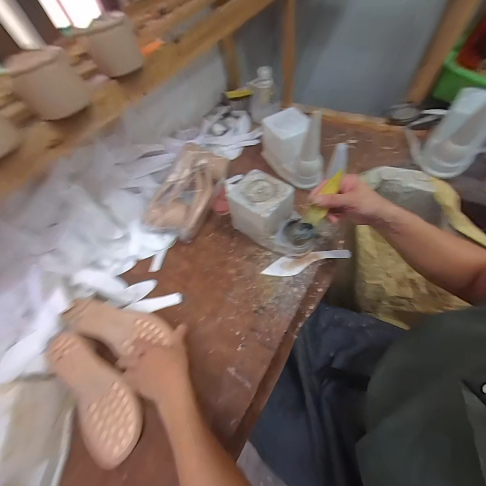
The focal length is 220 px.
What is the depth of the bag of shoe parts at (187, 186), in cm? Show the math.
Opposite edges: (204, 148), (160, 230)
Real span ≈ 23.8 cm
Apparent span = √((204 − 160)² + (230 − 148)²) = 93 px
Distance from the camera = focal length × real span ÷ apparent span = 220 × 23.8 ÷ 93 = 56.3 cm
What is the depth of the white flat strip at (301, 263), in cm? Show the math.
Opposite edges: (263, 270), (351, 255)
Real span ≈ 20.2 cm
Apparent span = √((351 − 263)² + (270 − 255)²) = 89 px
Distance from the camera = focal length × real span ÷ apparent span = 220 × 20.2 ÷ 89 = 49.9 cm
